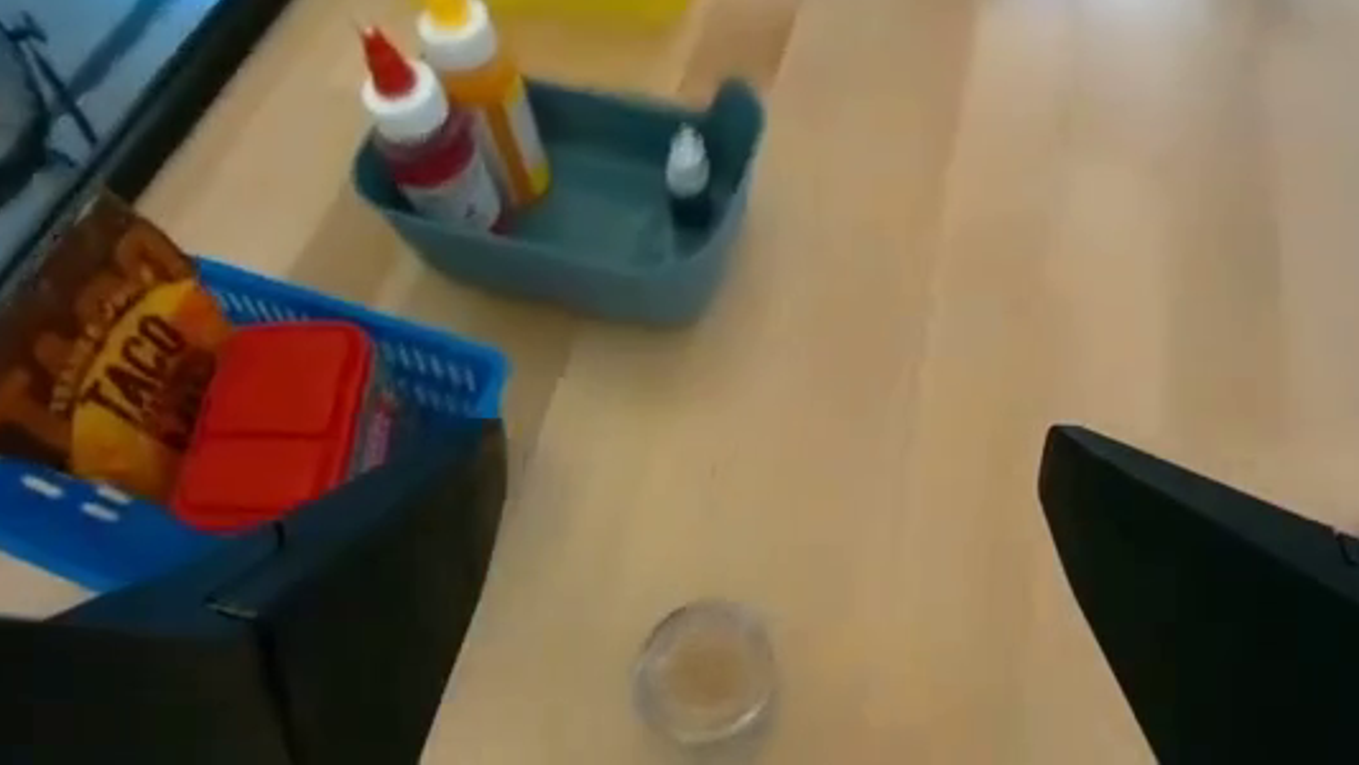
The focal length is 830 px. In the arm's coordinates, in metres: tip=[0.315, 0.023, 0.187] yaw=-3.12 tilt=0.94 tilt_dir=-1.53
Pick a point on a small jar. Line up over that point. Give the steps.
Small jar: at (704, 671)
Spot straight below the gripper: (746, 700)
Gap right in the picture ~ -0.014 m
Gap up in the picture ~ 0.009 m
Picture right, in the arm's axes = (cos(yaw), sin(yaw)) = (cos(-3.12), sin(-3.12)) = (-1.000, -0.022)
Picture up, in the arm's axes = (-sin(yaw), cos(yaw)) = (0.022, -1.000)
Move = gap right * picture right + gap up * picture up = -0.014 * (-1.000, -0.022) + 0.009 * (0.022, -1.000) = (0.014, -0.009) m
Goal = tip + move = (0.315, 0.023) + (0.014, -0.009) = (0.329, 0.014) m
Distance to move = sqrt(0.014**2 + (-0.009)**2) = 0.017 m
Lined up already (within 0.02 m)? 0.017 < 0.02, so yes
